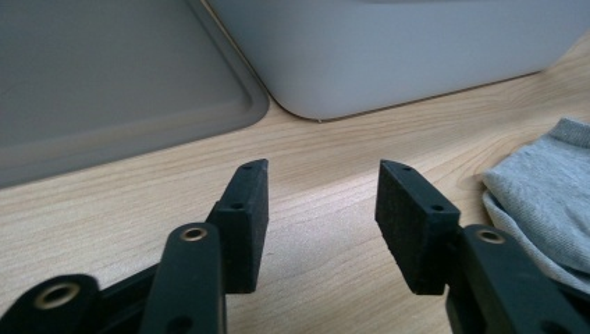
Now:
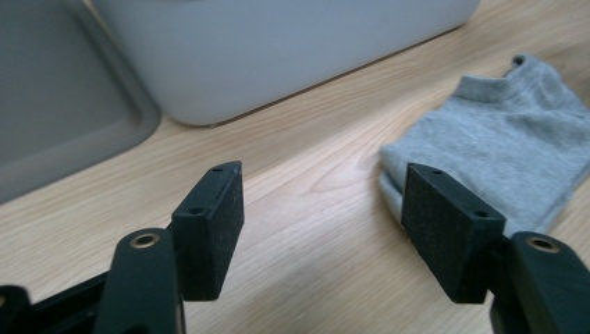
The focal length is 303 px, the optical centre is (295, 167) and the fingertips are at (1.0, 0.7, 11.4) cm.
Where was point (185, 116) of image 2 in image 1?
[301, 107]
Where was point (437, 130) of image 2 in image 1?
[536, 165]
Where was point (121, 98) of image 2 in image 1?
[232, 79]
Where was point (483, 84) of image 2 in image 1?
[584, 129]
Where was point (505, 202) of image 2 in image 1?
out of view
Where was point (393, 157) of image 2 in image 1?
[504, 183]
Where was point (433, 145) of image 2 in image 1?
[530, 178]
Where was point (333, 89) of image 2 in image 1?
[425, 109]
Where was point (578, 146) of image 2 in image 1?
out of view
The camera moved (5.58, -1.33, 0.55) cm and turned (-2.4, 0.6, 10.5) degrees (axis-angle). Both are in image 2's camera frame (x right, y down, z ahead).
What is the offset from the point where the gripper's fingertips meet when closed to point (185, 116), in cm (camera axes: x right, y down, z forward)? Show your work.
Same point in image 1: (301, 107)
Lens distortion: small
Without the rotation = (301, 107) rotated by (2.4, -0.6, -10.5) degrees = (286, 94)
Disparity in x = 286 − 185 = 101 px
Pixels from centre = 286 − 295 = -9 px
Depth = (focal length × move right − pixels from centre × move ahead) / disparity = (303 × 5.58 − (-9) × 0.55) / 101 = (1690.74 − (-4.95)) / 101 = 1695.69 / 101 = 16.8 cm
Right of the camera = (x − centre x) × depth / focal length = (185 − 295) × 16.8 / 303 = -6.1 cm
Down from the camera = (y − centre y) × depth / focal length = (116 − 167) × 16.8 / 303 = -2.8 cm
Offset = (right, down, depth) − fingertips = (-6.1, -2.8, 16.8) − (1.0, 0.7, 11.4) = (-7.1, -3.5, 5.4) cm
Would the fingertips close on that exact spot? no
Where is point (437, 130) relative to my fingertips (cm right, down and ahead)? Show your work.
Same point in image 1: (536, 165)
Lens distortion: small
Without the rotation = (536, 165) rotated by (2.4, -0.6, -10.5) degrees = (526, 109)
Disparity in x = 526 − 437 = 89 px
Pixels from centre = 526 − 295 = 231 px
Depth = (focal length × move right − pixels from centre × move ahead) / disparity = (303 × 5.58 − 231 × 0.55) / 89 = (1690.74 − 127.05) / 89 = 1563.69 / 89 = 17.6 cm
Right of the camera = (x − centre x) × depth / focal length = (437 − 295) × 17.6 / 303 = 8.2 cm
Down from the camera = (y − centre y) × depth / focal length = (130 − 167) × 17.6 / 303 = -2.1 cm
Offset = (right, down, depth) − fingertips = (8.2, -2.1, 17.6) − (1.0, 0.7, 11.4) = (7.2, -2.8, 6.2) cm
Would the fingertips close on that exact spot? no
